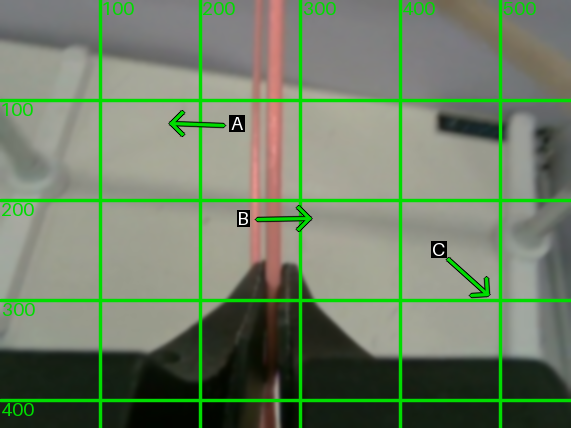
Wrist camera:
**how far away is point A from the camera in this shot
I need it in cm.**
approx. 58.5 cm

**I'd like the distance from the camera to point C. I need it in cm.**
approx. 51.5 cm

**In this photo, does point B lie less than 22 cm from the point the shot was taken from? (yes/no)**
no

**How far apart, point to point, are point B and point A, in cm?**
approx. 21.5 cm

